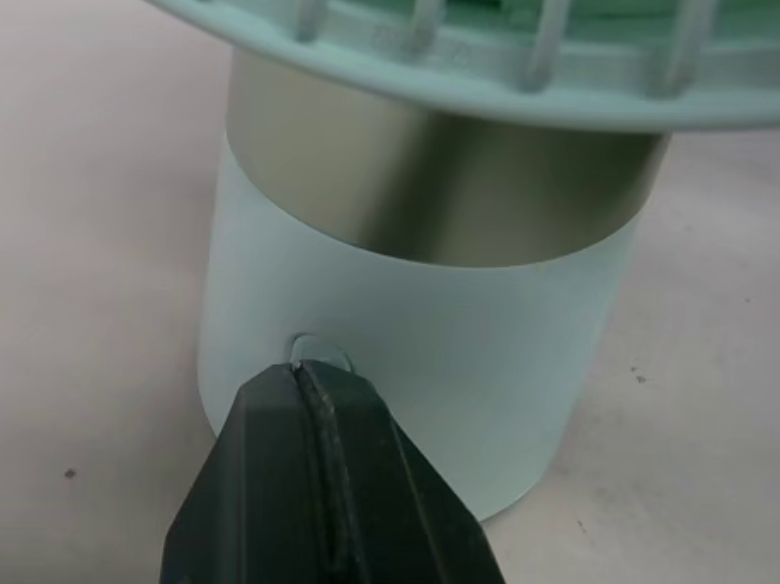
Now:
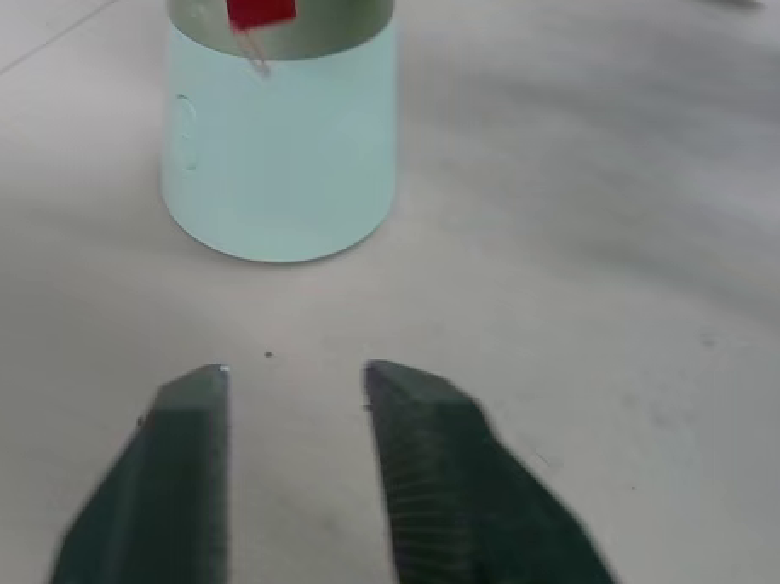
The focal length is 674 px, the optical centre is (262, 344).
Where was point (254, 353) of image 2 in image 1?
[48, 477]
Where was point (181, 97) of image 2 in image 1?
moved
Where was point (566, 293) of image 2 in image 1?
hidden
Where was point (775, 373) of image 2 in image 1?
[733, 409]
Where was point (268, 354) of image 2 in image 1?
[69, 476]
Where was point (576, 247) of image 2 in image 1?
hidden
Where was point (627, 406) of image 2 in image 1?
[569, 482]
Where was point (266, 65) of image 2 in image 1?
moved
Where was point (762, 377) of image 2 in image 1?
[719, 416]
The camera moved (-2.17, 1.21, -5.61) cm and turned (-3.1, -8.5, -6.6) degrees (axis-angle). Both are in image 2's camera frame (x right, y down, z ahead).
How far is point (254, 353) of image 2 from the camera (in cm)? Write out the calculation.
Same point in image 1: (48, 477)
Lens distortion: small
With the camera's turn undone = (48, 477) rotated by (3.1, 8.5, 6.6) degrees = (144, 417)
Parallax in x = 144 − 254 = -110 px
Pixels from centre = 144 − 262 = -118 px
Depth = (focal length × move right − pixels from centre × move ahead) / parallax = (674 × (-2.17) − (-118) × (-5.61)) / (-110) = (-1462.58 − 661.98) / (-110) = -2124.56 / (-110) = 19.3 cm
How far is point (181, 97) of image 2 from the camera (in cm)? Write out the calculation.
Same point in image 1: it moved, so can't triangulate
Depth by eye ≈ 18.7 cm
